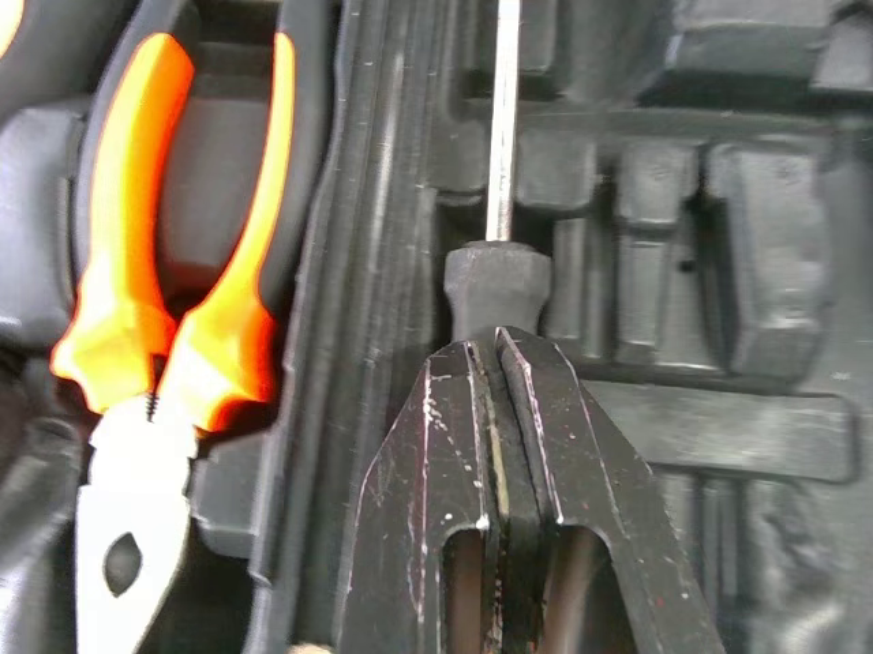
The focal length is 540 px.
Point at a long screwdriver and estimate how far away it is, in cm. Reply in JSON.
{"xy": [498, 278], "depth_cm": 12.0}
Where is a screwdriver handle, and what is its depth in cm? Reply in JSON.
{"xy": [220, 367], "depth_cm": 10.0}
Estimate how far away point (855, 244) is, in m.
0.113
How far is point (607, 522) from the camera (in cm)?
5.8
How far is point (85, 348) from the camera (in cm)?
10.1
